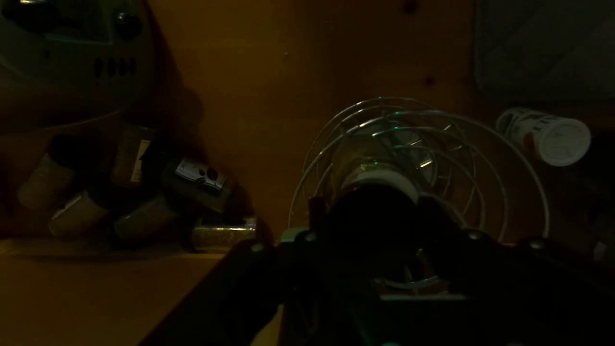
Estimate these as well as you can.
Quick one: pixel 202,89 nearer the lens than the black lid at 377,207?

no

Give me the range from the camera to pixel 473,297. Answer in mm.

91 mm

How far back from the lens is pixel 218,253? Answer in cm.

42.5 cm

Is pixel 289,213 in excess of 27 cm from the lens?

yes

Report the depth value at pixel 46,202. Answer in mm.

416 mm

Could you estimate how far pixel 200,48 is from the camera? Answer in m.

0.382 m

